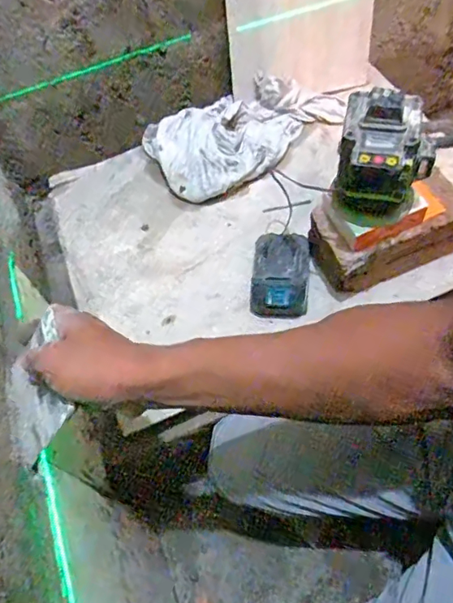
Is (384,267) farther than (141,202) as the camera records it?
No

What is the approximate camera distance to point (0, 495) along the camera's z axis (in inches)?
14.99

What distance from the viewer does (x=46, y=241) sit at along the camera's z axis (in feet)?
2.847

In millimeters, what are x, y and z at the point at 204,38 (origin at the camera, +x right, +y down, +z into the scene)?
(-31, -404, 767)

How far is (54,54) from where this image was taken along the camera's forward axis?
717mm

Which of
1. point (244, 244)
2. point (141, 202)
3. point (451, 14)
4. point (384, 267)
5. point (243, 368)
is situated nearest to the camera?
point (243, 368)

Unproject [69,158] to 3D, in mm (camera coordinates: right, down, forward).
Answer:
(-258, -237, 843)

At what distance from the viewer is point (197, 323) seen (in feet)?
2.182

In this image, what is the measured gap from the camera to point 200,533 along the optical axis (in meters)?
0.789

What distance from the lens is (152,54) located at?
77.0cm

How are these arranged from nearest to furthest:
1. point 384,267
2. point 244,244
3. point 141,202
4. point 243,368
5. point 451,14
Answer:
point 243,368
point 384,267
point 244,244
point 141,202
point 451,14

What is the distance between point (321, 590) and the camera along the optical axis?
2.417 ft

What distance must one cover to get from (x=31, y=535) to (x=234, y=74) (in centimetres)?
71.7

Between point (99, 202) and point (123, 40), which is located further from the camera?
point (99, 202)

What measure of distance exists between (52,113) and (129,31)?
0.559 feet

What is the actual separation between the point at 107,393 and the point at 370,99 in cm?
36.8

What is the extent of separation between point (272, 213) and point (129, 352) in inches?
16.81

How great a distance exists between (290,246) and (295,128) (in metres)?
0.269

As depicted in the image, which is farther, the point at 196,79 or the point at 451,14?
the point at 451,14

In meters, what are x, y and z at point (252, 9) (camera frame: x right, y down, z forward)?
(0.041, -0.441, 0.749)

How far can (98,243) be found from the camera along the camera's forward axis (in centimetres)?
77.3

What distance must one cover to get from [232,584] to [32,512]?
455mm

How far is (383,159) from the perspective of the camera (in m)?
0.470
